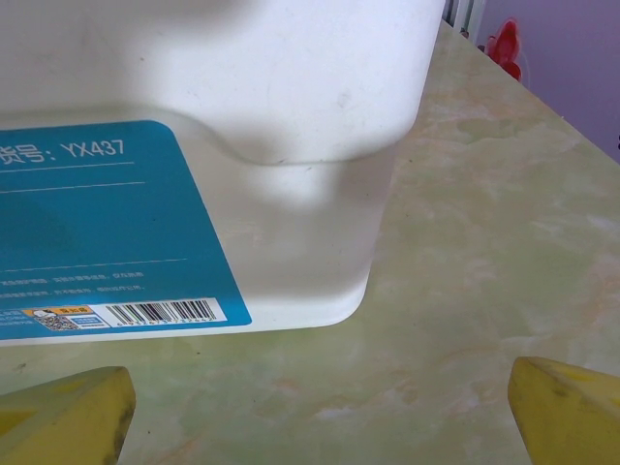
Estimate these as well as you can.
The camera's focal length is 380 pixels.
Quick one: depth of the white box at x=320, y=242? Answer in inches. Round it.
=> 4 in
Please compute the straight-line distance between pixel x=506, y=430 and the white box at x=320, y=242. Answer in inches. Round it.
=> 4 in
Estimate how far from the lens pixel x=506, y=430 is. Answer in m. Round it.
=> 0.14 m
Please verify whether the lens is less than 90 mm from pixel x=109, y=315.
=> no
